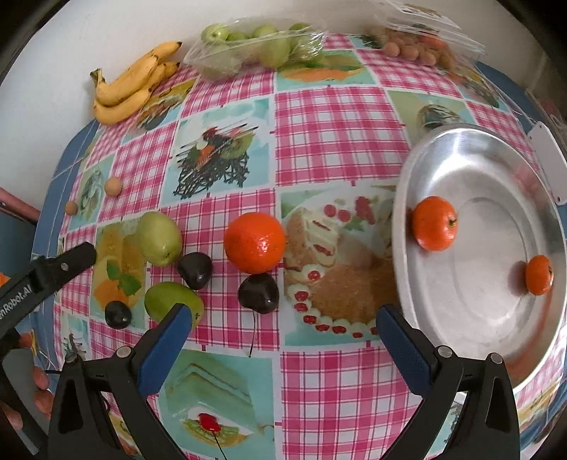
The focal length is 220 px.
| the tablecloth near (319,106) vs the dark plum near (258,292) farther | the tablecloth |
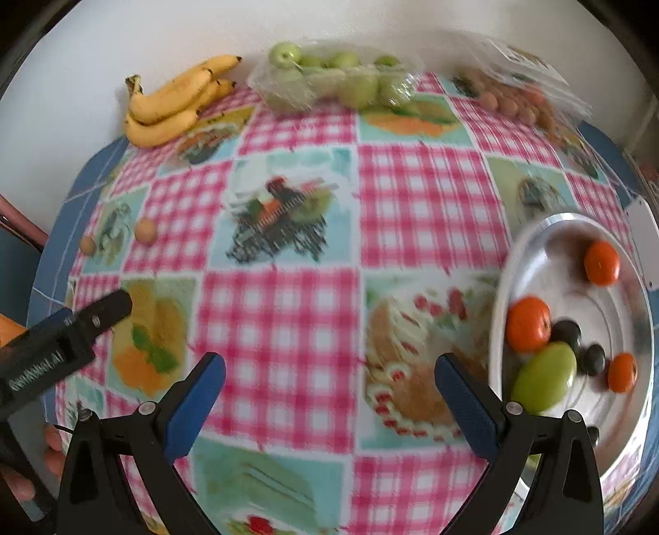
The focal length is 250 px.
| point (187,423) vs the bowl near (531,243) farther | the bowl near (531,243) |
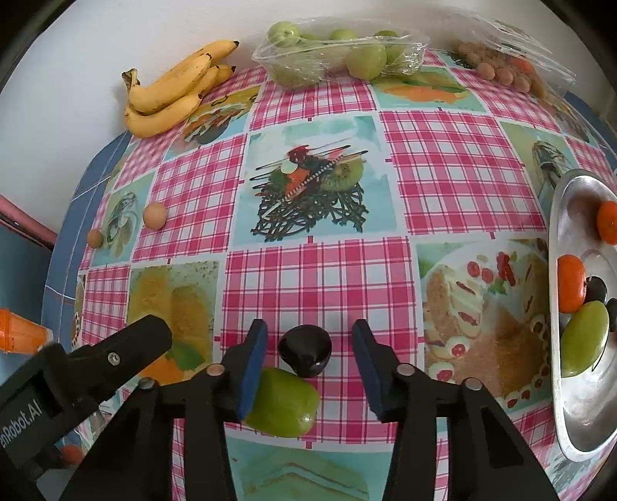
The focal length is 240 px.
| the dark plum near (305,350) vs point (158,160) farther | point (158,160) |
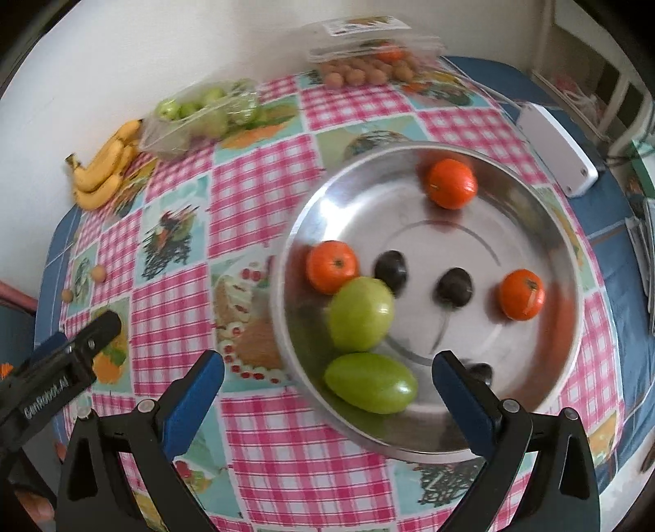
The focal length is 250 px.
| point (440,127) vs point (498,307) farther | point (440,127) |
